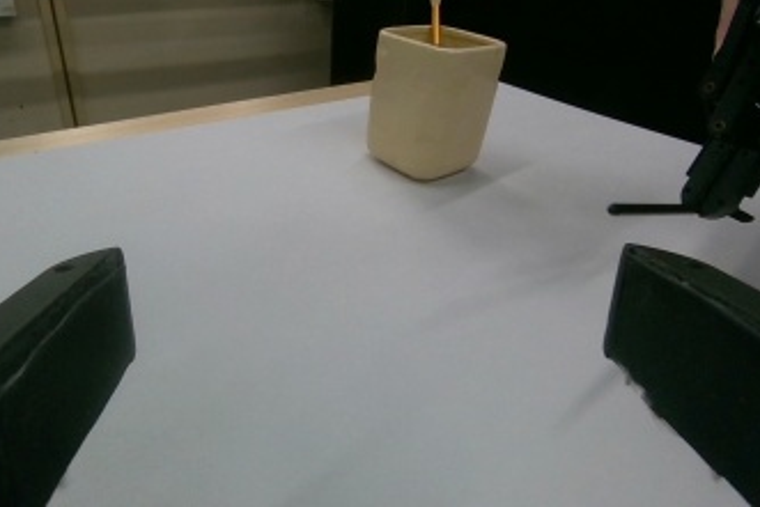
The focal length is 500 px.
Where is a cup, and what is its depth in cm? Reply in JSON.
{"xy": [430, 99], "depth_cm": 38.2}
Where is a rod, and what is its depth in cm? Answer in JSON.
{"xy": [648, 207], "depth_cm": 40.8}
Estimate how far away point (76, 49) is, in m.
1.36
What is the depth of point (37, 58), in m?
1.31
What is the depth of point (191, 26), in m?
1.54
